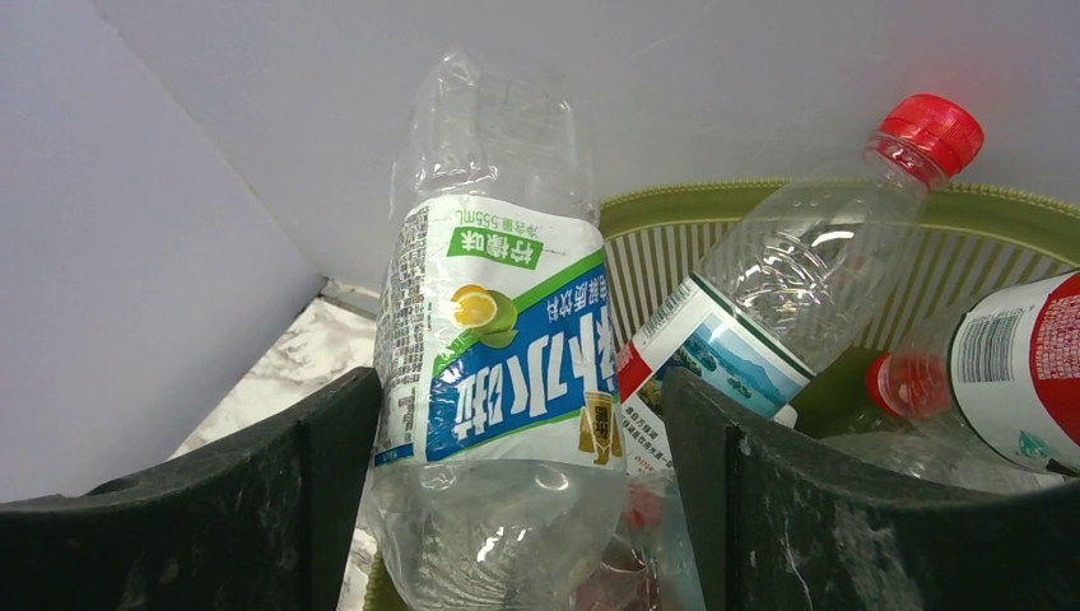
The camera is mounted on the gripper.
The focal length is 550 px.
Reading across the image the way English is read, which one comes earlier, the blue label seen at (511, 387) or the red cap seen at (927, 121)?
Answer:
The blue label.
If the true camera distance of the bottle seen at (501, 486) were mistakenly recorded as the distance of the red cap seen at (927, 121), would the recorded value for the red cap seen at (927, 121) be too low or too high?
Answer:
Too low.
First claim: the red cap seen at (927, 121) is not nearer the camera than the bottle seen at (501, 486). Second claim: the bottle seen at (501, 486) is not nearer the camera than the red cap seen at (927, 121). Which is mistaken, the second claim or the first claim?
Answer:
The second claim.
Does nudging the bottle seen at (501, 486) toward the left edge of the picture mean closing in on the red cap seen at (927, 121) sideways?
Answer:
No.
